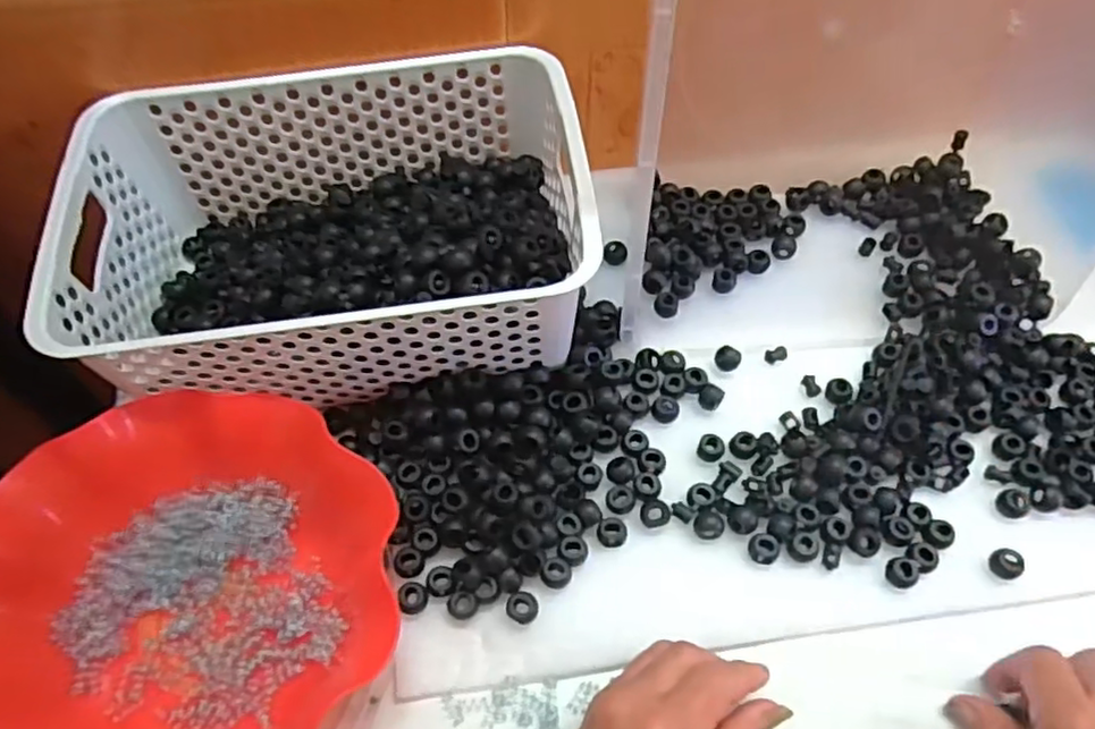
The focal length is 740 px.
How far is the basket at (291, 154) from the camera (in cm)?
47.6
